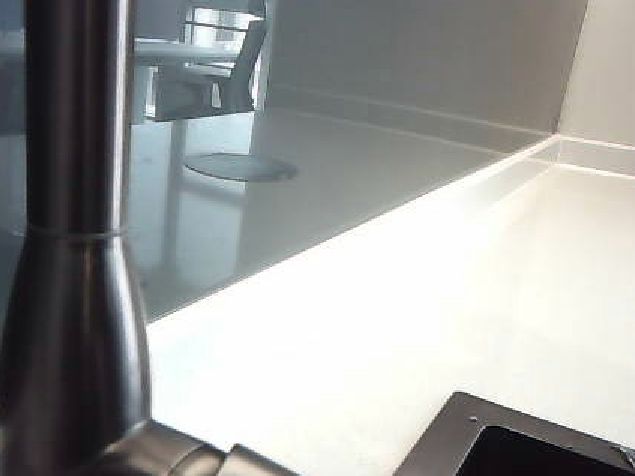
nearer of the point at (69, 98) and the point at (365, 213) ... The point at (69, 98).
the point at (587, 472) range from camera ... 13.8 inches.
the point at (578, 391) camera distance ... 16.9 inches.
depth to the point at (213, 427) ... 13.4 inches.
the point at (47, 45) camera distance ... 5.8 inches.
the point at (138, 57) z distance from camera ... 11.3 inches.
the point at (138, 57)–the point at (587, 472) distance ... 11.6 inches.
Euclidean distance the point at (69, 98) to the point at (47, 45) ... 0.5 inches.
